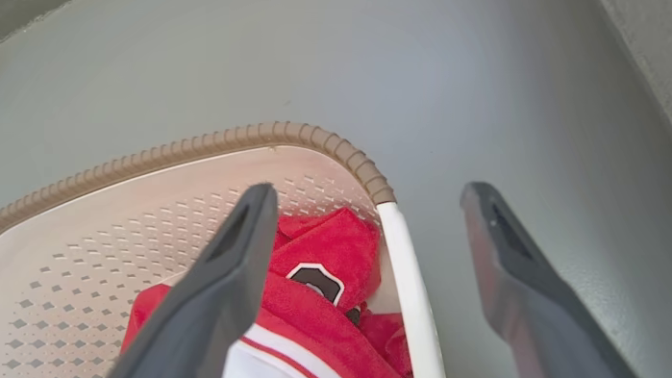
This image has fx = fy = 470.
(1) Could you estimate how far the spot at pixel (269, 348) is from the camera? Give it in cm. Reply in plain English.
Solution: In this image, the depth of the spot at pixel (269, 348) is roughly 24.3 cm.
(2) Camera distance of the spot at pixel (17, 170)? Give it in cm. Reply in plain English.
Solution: The z-distance from the camera to the spot at pixel (17, 170) is 50.6 cm.
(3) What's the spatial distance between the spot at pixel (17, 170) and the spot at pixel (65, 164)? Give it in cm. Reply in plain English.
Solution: The distance separating the spot at pixel (17, 170) and the spot at pixel (65, 164) is roughly 7.2 cm.
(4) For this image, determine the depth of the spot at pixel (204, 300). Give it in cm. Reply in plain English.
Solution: The camera sees the spot at pixel (204, 300) at a depth of 7.9 cm.
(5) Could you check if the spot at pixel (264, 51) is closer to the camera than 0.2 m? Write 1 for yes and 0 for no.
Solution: 0
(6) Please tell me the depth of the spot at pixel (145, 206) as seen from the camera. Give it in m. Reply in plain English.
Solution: The estimated depth of the spot at pixel (145, 206) from the camera is 0.296 m.
